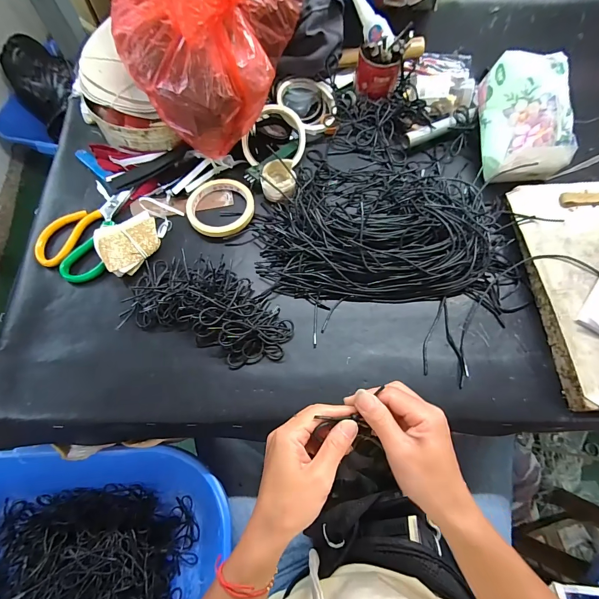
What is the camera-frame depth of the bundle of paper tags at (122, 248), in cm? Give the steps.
Edges: (98, 257), (158, 236)
True size across the view ~ 8.4 cm
Size in pixels = sqrt((158 - 98)**2 + (257 - 236)**2) = 64 px
Focal length ~ 330 px
Distance from the camera = focal length * true size / size in pixels = 330 * 8.4 / 64 = 43.3 cm
